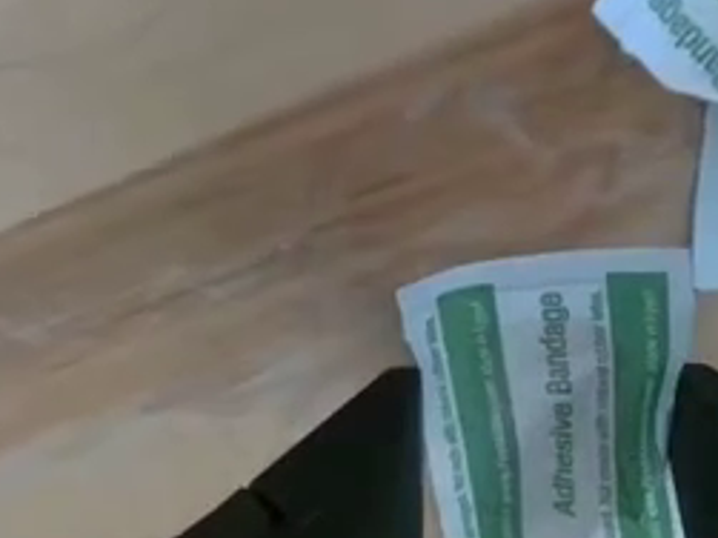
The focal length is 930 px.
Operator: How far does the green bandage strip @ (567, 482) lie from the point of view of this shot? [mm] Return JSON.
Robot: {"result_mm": 105}
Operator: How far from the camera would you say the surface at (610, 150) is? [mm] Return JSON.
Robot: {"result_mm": 90}
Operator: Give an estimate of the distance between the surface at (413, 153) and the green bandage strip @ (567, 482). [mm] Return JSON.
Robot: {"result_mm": 42}
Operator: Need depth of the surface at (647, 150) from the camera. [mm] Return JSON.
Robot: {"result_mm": 90}
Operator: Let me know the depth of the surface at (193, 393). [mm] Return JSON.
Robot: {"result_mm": 108}
